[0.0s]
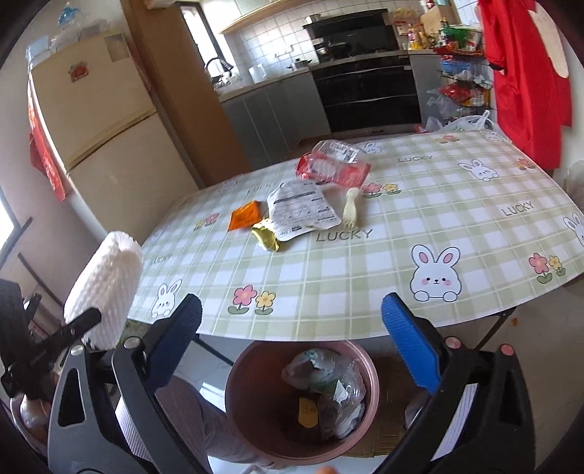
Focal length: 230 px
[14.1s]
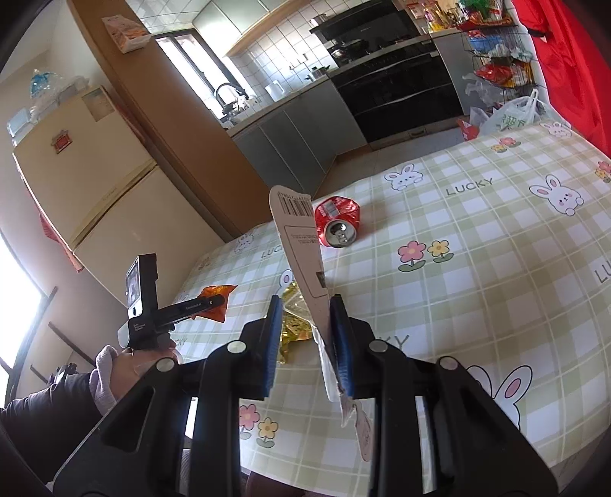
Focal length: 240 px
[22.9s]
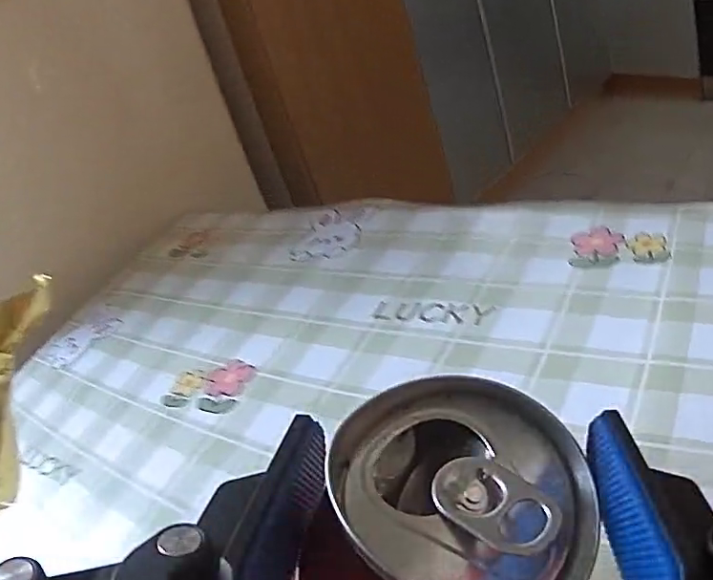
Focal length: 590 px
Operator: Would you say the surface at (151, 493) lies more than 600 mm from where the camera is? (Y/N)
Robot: N
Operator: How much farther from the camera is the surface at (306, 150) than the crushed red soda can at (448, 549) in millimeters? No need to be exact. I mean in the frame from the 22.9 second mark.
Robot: About 766 mm
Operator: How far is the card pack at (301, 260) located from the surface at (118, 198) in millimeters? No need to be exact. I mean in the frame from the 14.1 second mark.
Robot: About 850 mm
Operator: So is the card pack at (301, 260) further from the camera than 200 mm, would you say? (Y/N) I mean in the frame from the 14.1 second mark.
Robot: N
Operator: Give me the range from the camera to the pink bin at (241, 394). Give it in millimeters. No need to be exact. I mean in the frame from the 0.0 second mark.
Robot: About 336 mm
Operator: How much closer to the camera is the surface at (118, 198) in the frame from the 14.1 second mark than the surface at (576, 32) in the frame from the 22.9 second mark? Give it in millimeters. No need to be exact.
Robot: 976 mm
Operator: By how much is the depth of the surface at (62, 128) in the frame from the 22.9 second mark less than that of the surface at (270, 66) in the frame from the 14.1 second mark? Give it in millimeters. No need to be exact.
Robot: 1425 mm
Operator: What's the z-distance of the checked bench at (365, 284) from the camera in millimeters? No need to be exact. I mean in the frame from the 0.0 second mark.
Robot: About 281 mm
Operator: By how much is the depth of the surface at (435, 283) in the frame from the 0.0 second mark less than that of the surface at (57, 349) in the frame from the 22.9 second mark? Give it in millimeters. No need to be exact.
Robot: 366 mm
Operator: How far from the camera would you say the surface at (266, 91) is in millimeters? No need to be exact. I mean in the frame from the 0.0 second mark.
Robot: About 1595 mm
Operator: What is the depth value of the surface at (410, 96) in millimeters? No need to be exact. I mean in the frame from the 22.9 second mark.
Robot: About 986 mm
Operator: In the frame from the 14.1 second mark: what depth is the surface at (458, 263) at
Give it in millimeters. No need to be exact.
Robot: About 247 mm
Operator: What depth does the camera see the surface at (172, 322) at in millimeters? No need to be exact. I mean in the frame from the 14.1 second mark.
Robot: About 251 mm
